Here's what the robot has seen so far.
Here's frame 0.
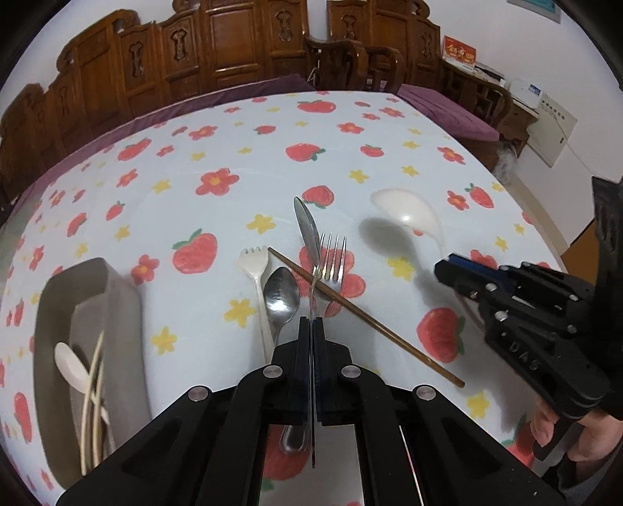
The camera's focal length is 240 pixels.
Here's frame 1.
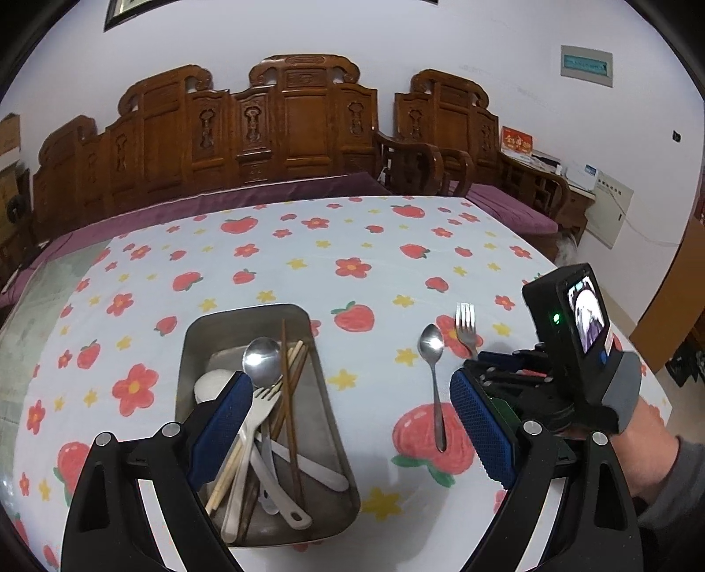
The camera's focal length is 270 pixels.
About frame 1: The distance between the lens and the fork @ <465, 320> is 0.313 metres.
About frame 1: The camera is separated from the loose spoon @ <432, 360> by 0.280 metres.
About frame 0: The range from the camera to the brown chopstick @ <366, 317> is 0.184 metres.
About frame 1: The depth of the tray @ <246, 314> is 0.253 metres.
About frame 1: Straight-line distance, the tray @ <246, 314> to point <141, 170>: 1.274 metres.
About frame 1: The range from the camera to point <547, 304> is 0.137 metres.
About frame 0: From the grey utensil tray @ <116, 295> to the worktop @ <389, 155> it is 0.368 metres.
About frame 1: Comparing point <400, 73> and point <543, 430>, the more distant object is point <400, 73>.
